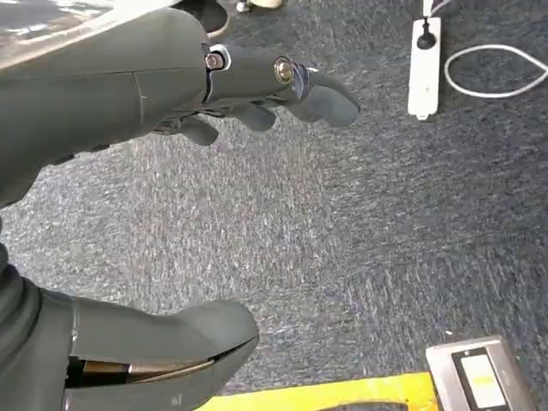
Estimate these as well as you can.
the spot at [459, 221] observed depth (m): 0.66
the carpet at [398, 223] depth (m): 0.69
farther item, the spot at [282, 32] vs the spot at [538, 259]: spot at [282, 32]
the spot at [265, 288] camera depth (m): 0.72
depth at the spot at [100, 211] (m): 0.92
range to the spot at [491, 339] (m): 0.58
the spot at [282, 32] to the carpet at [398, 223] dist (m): 0.59
